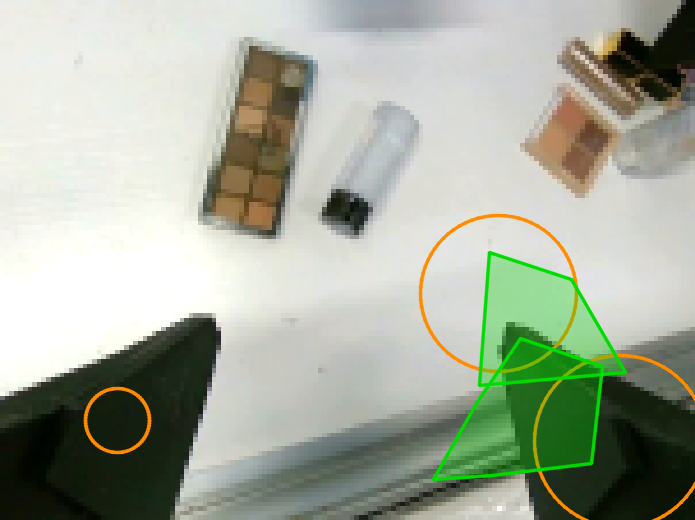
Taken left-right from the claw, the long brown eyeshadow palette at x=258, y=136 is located 76 millimetres to the left.
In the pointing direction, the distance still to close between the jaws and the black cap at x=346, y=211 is 168 millimetres.
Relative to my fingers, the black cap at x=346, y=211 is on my left.
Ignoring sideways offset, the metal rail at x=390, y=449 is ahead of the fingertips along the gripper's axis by 61 millimetres.
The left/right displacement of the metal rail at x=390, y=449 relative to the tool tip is 16 millimetres to the right.
